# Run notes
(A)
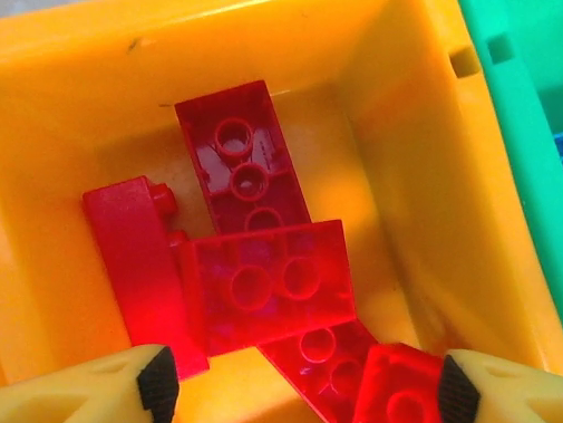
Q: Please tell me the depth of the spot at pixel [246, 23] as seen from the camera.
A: About 4.1 inches
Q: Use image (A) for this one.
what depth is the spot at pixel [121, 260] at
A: About 5.3 inches
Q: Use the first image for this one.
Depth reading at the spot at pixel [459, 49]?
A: About 4.0 inches
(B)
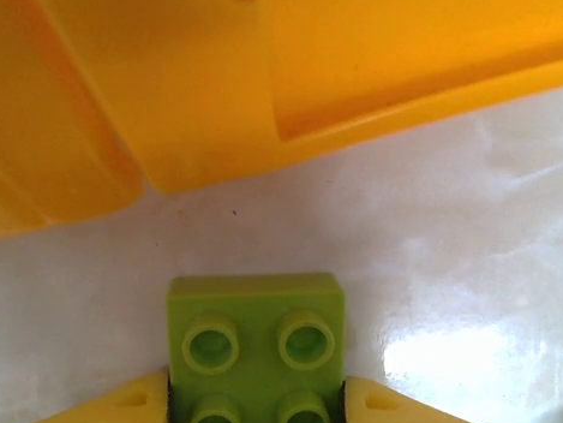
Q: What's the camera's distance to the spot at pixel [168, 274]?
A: About 3.5 inches
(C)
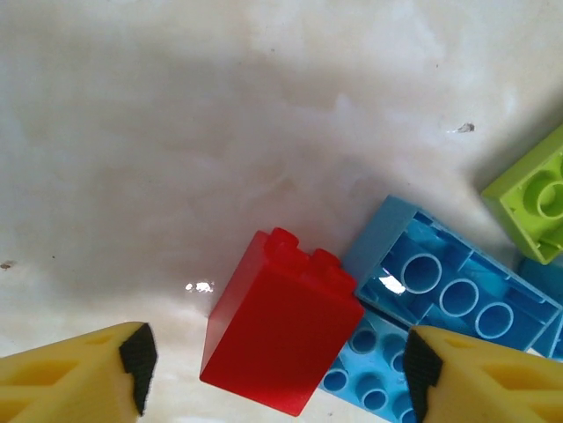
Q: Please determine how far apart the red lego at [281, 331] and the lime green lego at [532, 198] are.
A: About 3.7 inches
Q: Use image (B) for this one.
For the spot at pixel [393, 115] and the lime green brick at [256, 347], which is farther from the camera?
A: The lime green brick at [256, 347]
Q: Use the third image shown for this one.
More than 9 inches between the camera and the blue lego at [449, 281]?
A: No
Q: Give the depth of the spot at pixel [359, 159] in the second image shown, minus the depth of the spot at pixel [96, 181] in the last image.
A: -0.8 inches
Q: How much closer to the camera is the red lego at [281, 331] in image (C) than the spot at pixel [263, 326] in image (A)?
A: 1.3 inches
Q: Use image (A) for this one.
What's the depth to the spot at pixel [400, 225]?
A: About 6.2 inches
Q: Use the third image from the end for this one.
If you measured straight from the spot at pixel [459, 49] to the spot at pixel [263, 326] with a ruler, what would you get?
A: About 3.5 inches
